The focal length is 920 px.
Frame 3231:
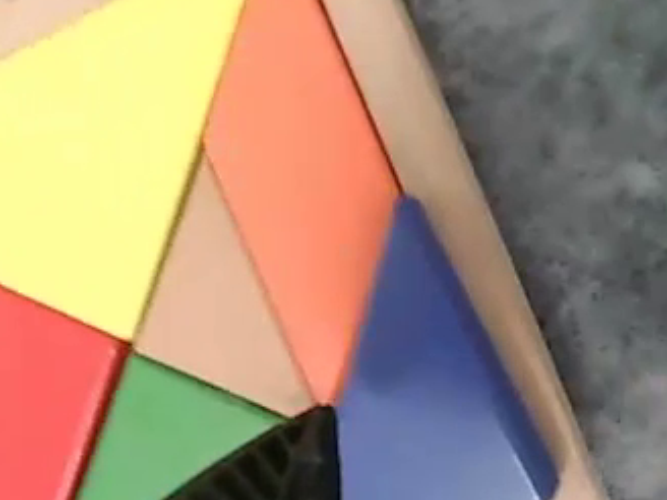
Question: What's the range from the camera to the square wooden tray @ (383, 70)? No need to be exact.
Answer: 6 in

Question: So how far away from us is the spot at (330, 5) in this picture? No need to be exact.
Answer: 6 in

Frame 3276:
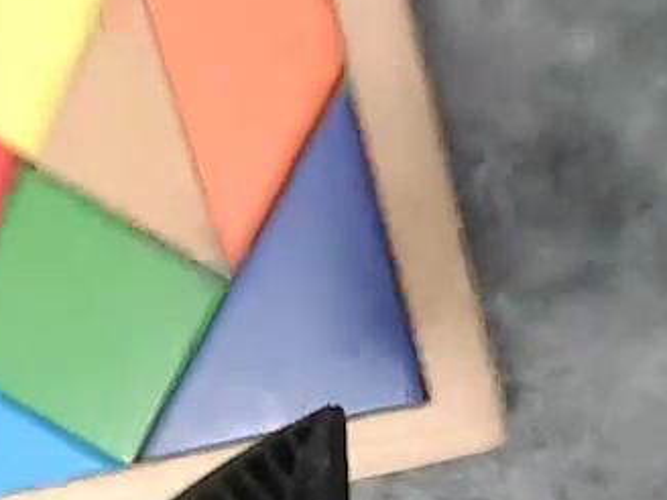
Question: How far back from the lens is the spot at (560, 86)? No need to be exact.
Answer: 5 in

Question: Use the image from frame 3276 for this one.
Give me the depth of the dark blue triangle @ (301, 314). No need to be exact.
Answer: 6 in

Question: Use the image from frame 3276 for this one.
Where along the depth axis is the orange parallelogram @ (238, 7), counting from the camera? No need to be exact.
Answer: 5 in

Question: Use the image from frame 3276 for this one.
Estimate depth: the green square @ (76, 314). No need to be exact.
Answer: 6 in

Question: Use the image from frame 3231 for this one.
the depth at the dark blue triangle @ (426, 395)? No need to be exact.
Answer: 6 in

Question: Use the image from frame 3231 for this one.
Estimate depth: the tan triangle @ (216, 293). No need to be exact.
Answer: 6 in

